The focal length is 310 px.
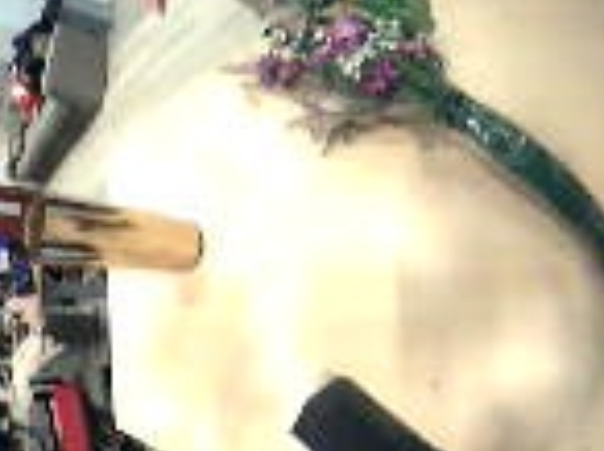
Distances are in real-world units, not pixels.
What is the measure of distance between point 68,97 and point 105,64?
559 millimetres

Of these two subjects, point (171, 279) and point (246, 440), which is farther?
point (171, 279)

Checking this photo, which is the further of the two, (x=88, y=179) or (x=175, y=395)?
(x=88, y=179)

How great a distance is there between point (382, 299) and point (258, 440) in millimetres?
279

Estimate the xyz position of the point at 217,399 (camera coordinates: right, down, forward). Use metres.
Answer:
(-0.128, 0.287, 0.457)

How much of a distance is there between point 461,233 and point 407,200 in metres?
0.071

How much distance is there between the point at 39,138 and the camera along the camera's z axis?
235.0 cm

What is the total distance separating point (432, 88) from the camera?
0.309 meters

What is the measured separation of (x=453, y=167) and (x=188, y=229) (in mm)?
399

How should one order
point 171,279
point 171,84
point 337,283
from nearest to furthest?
point 337,283
point 171,279
point 171,84

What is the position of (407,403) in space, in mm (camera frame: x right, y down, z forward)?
(133, 188, 328)

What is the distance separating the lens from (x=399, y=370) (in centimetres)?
34.3

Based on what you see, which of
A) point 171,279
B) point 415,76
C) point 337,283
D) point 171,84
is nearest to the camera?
point 415,76

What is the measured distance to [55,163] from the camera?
2804mm

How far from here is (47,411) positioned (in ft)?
4.116

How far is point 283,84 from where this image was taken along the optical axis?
0.362 m

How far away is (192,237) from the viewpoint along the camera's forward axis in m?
0.518

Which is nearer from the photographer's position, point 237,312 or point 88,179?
point 237,312

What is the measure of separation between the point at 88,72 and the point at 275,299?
2947mm

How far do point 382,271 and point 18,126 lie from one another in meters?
4.253

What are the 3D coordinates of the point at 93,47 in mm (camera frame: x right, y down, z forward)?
(-1698, -1801, 2389)

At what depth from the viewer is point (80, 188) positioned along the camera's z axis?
7.978 ft

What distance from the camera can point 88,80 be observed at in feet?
7.514
